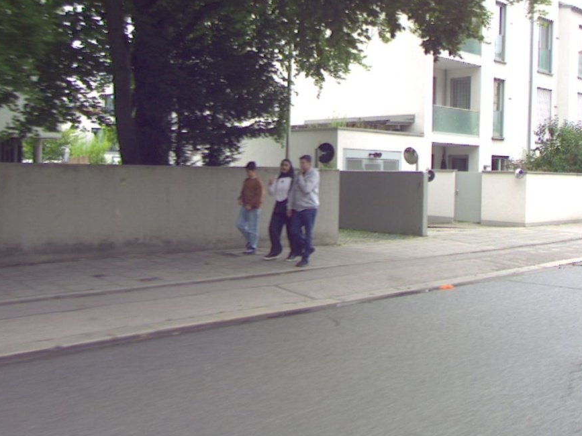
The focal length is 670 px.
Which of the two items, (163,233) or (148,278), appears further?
(163,233)

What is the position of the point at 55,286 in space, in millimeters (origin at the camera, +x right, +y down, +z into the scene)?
(-2928, 813, 8135)

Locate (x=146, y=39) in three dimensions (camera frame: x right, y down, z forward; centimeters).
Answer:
(-283, -336, 1267)

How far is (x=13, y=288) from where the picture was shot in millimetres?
7786

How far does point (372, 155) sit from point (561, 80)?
43.2 ft

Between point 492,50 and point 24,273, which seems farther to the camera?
point 492,50

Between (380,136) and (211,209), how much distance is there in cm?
1017

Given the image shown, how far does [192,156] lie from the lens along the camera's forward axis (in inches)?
469

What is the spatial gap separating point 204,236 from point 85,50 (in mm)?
4531

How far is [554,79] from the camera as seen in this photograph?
29026 mm

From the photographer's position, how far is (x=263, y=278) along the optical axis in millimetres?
9708

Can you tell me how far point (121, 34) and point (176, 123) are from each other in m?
1.83

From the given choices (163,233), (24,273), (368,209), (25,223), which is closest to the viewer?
(24,273)

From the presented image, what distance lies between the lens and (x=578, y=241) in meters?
16.6

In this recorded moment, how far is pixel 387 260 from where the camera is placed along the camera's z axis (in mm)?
11905

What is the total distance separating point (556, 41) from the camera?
28982 millimetres

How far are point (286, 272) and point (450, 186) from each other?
44.0 feet

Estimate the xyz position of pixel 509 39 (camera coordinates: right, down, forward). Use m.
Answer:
(8.47, -6.73, 26.23)

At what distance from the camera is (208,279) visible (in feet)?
30.8

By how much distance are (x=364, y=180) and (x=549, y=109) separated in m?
14.5

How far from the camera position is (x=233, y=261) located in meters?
10.7

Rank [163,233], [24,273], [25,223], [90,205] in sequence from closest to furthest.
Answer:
[24,273] → [25,223] → [90,205] → [163,233]
